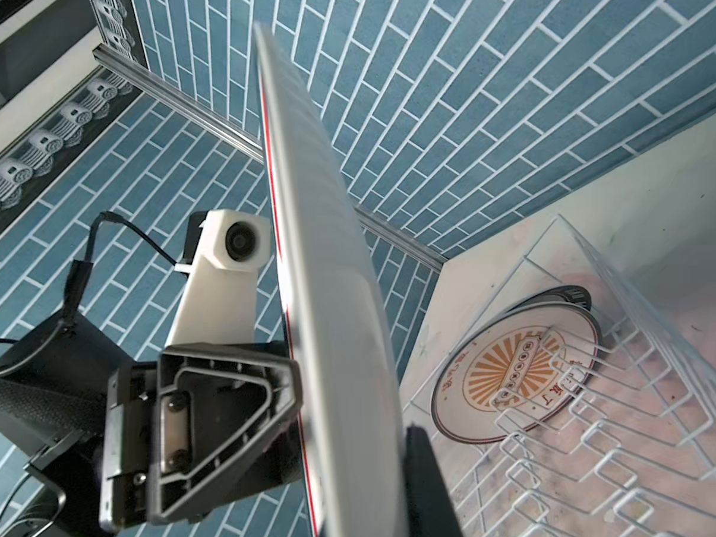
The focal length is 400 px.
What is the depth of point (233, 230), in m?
0.235
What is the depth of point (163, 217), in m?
0.867
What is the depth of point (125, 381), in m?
0.189
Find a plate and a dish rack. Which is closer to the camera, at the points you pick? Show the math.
Plate: pixel (502, 374), depth ≈ 39.7 cm
Dish rack: pixel (653, 471), depth ≈ 32.2 cm
Depths: 32.2 < 39.7
Closer to the camera: dish rack
